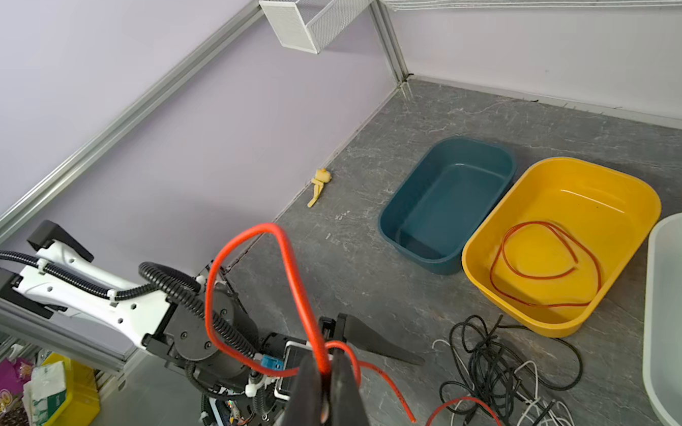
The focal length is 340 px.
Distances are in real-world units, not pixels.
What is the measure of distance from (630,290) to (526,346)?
0.149 metres

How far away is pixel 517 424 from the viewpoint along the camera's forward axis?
1.486ft

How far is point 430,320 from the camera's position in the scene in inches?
22.35

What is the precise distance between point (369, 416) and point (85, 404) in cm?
61.8

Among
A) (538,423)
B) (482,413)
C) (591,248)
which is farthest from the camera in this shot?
(591,248)

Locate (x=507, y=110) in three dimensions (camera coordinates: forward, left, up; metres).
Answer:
(0.740, -0.355, 0.210)

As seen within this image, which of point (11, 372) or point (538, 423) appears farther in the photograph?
point (11, 372)

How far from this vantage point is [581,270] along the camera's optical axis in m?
0.510

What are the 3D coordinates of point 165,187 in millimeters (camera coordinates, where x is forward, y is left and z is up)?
(727, 387, 55)

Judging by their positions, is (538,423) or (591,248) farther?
(591,248)

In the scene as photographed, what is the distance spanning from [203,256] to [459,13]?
802mm

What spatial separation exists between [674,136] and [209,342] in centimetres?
72.2

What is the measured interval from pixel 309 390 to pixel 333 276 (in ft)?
2.039

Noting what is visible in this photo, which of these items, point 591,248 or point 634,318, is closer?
point 634,318

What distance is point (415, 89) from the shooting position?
0.920 metres

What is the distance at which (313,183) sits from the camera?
0.838 meters

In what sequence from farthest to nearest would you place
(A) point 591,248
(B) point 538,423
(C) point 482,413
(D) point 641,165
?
1. (D) point 641,165
2. (A) point 591,248
3. (C) point 482,413
4. (B) point 538,423

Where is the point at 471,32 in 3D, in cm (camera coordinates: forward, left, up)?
(74.4, -28.7, 37.7)

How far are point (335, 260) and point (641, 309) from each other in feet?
1.520

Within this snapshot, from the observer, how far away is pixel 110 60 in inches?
22.74

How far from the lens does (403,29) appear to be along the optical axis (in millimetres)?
888

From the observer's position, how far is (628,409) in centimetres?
42.2

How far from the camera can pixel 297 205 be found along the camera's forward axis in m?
0.861
